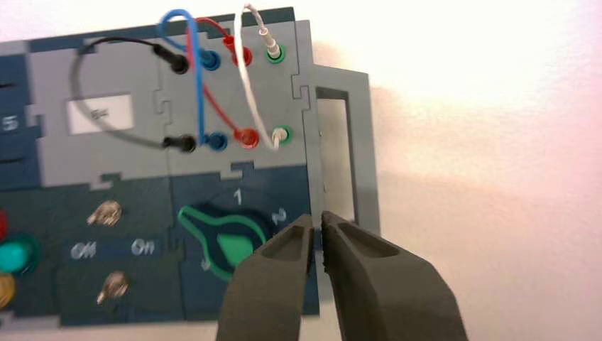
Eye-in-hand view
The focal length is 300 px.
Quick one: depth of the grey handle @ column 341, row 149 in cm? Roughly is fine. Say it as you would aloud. thirty centimetres
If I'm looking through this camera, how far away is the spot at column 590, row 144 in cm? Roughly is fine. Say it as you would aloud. twenty-eight centimetres
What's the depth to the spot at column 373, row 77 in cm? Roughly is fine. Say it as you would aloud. twenty-nine centimetres
